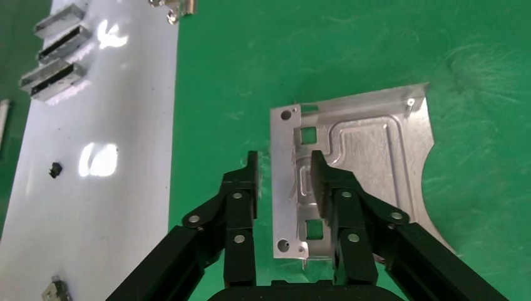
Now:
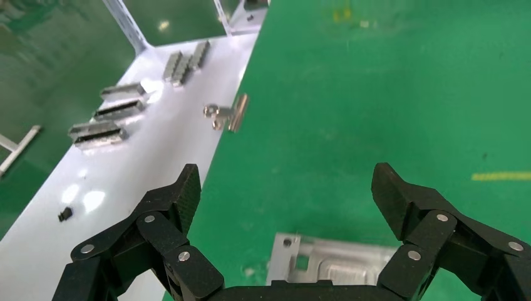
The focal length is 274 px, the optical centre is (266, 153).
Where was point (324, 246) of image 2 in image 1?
[331, 110]
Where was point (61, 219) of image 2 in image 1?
[53, 175]
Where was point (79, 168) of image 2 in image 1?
[50, 121]
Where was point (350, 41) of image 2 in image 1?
out of view
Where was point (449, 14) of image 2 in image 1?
out of view
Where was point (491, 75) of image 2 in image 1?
out of view
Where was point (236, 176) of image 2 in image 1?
[209, 65]
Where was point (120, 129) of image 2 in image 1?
[73, 65]
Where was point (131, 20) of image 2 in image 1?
out of view
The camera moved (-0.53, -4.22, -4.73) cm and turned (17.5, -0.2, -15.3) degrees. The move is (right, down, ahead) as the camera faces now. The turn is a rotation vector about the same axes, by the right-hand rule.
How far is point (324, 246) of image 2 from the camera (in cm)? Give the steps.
Same point in image 1: (331, 110)
Lens distortion: small
Without the rotation = (331, 110) rotated by (-17.5, 0.2, 15.3) degrees = (330, 212)
Parallax in y = 212 - 246 = -34 px
Pixels from centre = 212 - 153 = 59 px
Depth = (focal length · move down - pixels from centre · move ahead) / parallax = (274 · (-4.22) - 59 · (-4.73)) / (-34) = (-1156.28 - (-279.07)) / (-34) = -877.21 / (-34) = 25.8 cm
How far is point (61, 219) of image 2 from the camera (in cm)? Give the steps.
Same point in image 1: (53, 175)
Lens distortion: small
Without the rotation = (53, 175) rotated by (-17.5, 0.2, 15.3) degrees = (36, 201)
Parallax in x = 36 - 61 = -25 px
Pixels from centre = 36 - 266 = -230 px
Depth = (focal length · move right - pixels from centre · move ahead) / parallax = (274 · (-0.53) - (-230) · (-4.73)) / (-25) = (-145.22 - 1087.9) / (-25) = -1233.12 / (-25) = 49.3 cm
